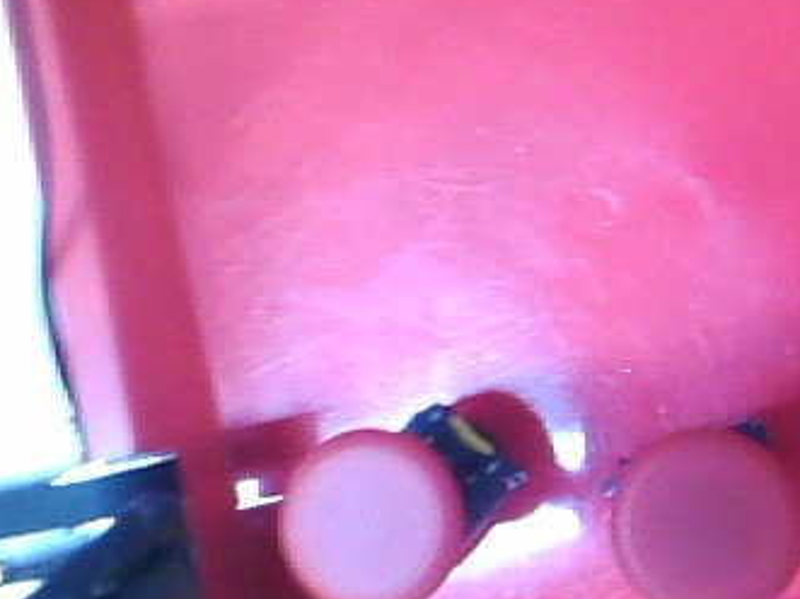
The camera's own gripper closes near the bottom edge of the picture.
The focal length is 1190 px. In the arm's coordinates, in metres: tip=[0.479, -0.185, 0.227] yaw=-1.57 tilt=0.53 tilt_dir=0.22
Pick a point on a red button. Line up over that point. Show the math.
Red button: at (709, 513)
Going straight down, the gripper lands at: (631, 507)
Gap right in the image ≈ 0.015 m
Gap up in the image ≈ -0.002 m
Image right, in the arm's axes = (cos(yaw), sin(yaw)) = (cos(-1.57), sin(-1.57)) = (0.001, -1.000)
Image up, in the arm's axes = (-sin(yaw), cos(yaw)) = (1.000, 0.001)
Move = gap right × image right + gap up × image up = 0.015 × (0.001, -1.000) + (-0.002) × (1.000, 0.001) = (-0.002, -0.015) m
New position = tip + move = (0.479, -0.185) + (-0.002, -0.015) = (0.477, -0.200) m
Distance to move = √((-0.002)² + (-0.015)²) = 0.015 m
Already lined up (within 0.02 m)? 0.015 < 0.02, so yes
